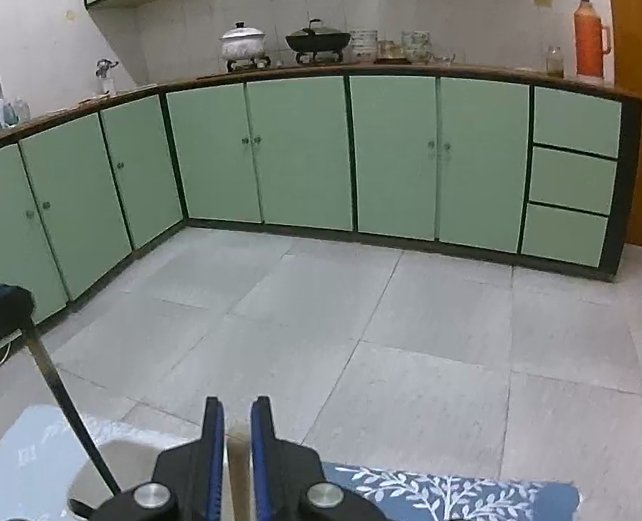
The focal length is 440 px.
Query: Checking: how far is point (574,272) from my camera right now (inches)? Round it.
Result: Around 65 inches.
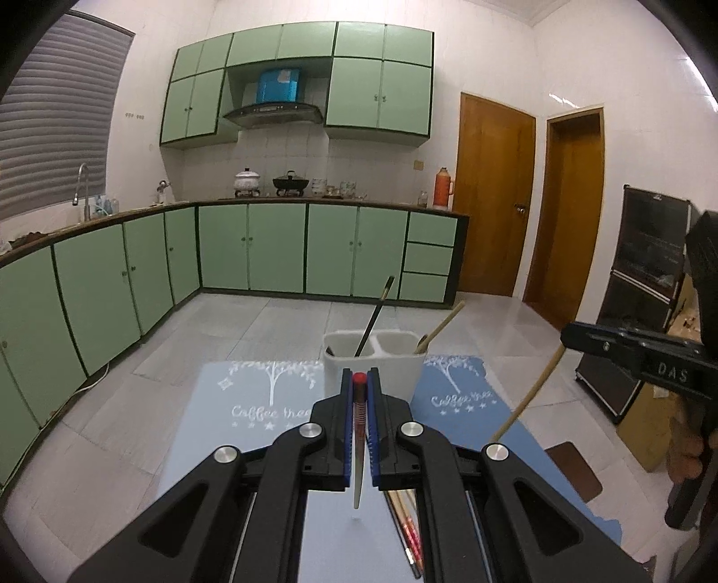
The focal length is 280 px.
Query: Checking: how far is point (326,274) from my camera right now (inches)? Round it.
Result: Around 81 inches.
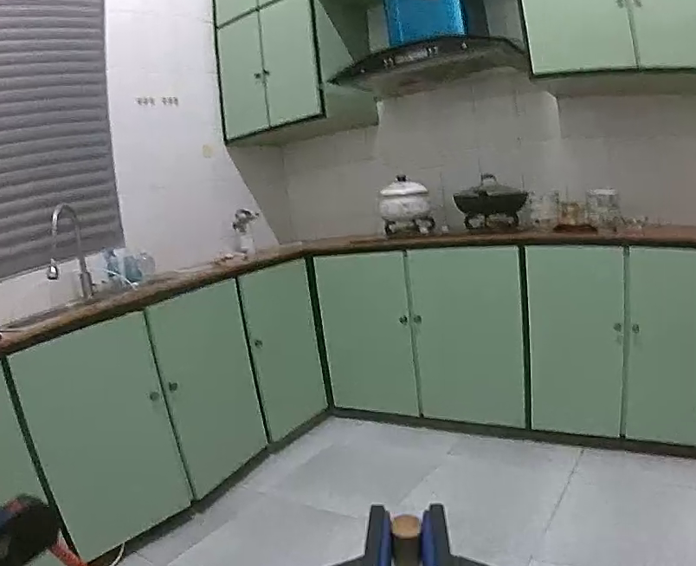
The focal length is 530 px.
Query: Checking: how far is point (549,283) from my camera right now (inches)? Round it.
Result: Around 68 inches.
